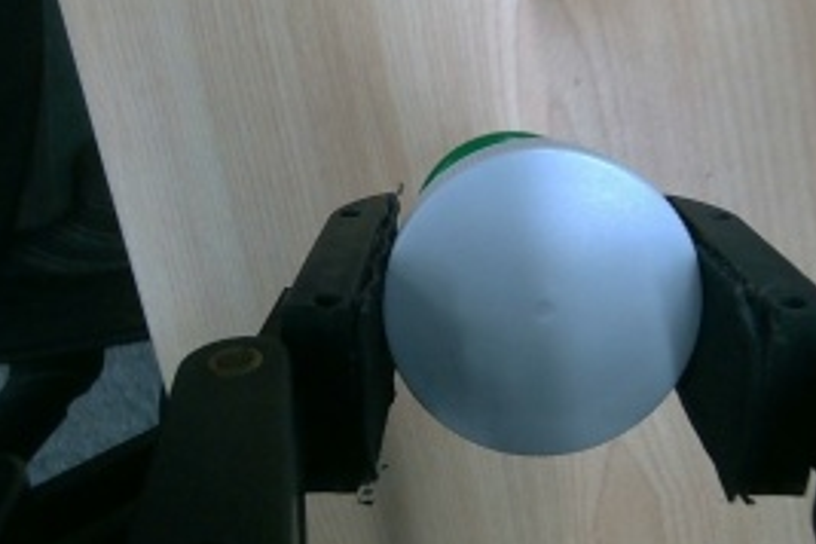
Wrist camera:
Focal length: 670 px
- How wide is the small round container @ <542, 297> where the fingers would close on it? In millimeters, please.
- 40 mm
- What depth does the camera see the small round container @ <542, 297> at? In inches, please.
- 3.2 in
